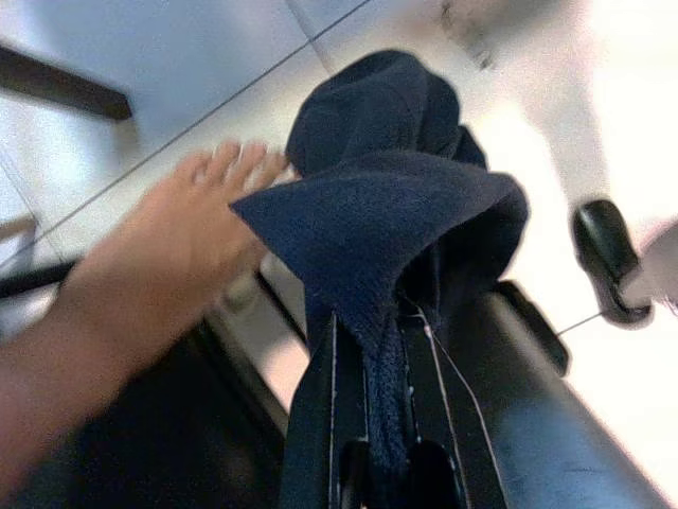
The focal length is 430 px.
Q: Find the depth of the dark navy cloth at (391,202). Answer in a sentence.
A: The dark navy cloth at (391,202) sits about 9.3 cm away.
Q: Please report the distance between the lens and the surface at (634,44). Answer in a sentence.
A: It's about 61.5 cm away.
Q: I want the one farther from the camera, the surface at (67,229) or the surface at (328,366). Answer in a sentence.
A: The farther one is the surface at (67,229).
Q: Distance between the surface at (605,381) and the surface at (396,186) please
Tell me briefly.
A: Close to 70.7 cm.
